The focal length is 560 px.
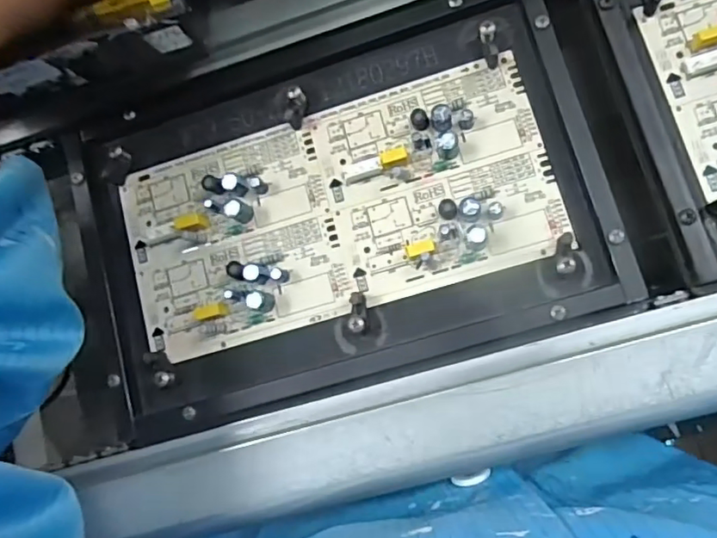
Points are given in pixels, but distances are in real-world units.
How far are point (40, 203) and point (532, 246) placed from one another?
0.727ft

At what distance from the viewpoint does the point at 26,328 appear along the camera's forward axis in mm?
237

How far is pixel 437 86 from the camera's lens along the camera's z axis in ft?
0.926

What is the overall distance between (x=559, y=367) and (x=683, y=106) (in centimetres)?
13.7

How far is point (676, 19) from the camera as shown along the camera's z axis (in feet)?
0.865

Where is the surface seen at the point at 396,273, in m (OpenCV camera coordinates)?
(0.019, 0.002, 0.275)

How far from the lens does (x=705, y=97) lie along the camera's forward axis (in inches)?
10.14

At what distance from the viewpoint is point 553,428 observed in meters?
0.243

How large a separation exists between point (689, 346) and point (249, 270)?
0.202 metres

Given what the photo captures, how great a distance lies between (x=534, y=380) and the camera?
0.807 ft

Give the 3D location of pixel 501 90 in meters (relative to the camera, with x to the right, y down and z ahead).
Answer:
(0.071, -0.089, 0.276)

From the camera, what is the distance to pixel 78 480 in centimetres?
26.4

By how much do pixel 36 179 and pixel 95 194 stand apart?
68mm

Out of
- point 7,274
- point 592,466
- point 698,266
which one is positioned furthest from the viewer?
point 592,466

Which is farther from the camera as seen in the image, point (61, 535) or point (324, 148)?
point (324, 148)

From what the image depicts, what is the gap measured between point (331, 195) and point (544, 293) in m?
0.115

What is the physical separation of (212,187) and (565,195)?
0.177 m

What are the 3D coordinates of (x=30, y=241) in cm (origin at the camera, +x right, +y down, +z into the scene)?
(-13.5, -1.1, 23.3)

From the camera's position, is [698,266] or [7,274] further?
[698,266]

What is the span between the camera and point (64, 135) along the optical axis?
0.310 metres

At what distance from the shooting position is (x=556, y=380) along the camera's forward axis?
0.245 metres

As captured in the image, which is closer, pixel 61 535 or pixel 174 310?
pixel 61 535

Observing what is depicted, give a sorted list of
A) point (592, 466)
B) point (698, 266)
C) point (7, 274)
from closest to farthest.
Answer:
point (7, 274)
point (698, 266)
point (592, 466)
